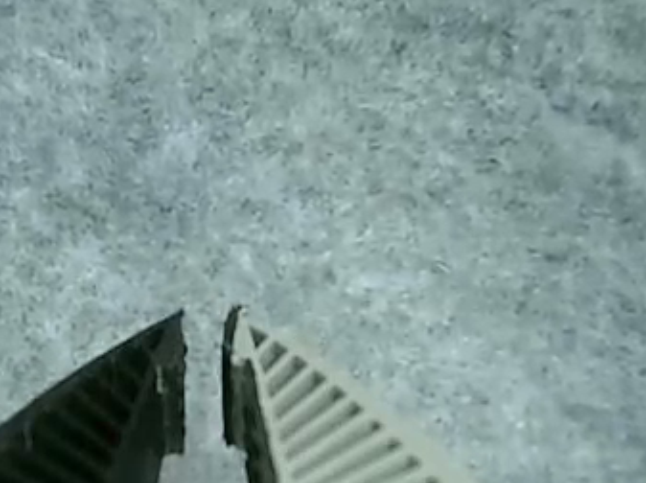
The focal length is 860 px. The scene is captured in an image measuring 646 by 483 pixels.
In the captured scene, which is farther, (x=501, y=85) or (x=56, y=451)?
(x=501, y=85)

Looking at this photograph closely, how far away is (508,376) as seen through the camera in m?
0.148

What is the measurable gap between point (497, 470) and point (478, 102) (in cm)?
6.1

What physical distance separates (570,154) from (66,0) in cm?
8.4

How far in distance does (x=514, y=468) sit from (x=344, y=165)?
0.189ft

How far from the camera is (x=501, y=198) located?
5.66 inches

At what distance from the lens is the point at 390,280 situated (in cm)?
14.4

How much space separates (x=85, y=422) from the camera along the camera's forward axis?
0.105 metres

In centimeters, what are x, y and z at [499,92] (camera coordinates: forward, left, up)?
(14.2, -2.8, 2.4)

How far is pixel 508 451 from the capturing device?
14.9 centimetres

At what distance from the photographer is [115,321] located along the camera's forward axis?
0.463 ft

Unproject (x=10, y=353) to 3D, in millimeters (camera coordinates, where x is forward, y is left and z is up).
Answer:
(141, 52, -19)

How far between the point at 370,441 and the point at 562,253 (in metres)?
0.060

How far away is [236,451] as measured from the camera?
0.476ft

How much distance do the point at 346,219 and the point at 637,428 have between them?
0.193 ft

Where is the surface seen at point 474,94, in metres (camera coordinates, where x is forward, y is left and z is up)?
(0.142, -0.024, 0.023)

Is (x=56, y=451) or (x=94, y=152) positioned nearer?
(x=56, y=451)

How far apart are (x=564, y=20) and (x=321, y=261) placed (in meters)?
0.054

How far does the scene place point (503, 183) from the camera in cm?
14.4

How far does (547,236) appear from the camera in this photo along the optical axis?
0.145 meters

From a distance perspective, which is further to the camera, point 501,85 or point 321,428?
point 501,85
